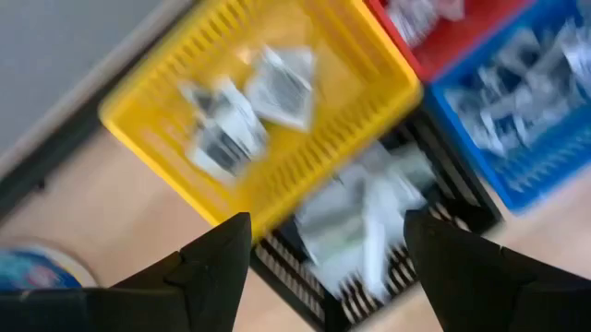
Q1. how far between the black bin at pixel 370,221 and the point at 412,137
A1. Around 0.068 meters, point to point.

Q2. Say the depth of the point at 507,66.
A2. Depth: 0.218 meters.

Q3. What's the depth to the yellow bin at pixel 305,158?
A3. Estimated at 0.213 meters.

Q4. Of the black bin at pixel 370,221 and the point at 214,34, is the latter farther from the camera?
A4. No

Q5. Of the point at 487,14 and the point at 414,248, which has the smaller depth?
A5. That's the point at 414,248.

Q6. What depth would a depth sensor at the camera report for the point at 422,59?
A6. 0.182 meters from the camera.

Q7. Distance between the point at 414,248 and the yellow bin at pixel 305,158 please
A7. Approximately 0.124 meters.

